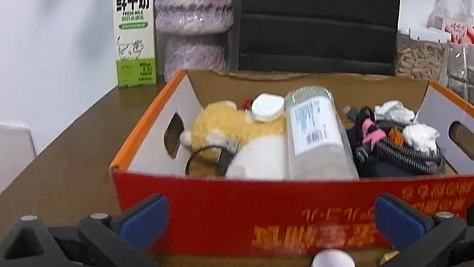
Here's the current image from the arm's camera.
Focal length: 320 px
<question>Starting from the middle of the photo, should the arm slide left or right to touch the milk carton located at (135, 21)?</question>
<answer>Left.</answer>
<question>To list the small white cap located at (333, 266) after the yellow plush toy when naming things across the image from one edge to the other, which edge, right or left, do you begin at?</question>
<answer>Left.</answer>
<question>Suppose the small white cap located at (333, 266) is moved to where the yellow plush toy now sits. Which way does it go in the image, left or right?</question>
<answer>Left.</answer>
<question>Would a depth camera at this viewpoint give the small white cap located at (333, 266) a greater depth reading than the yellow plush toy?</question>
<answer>No.</answer>
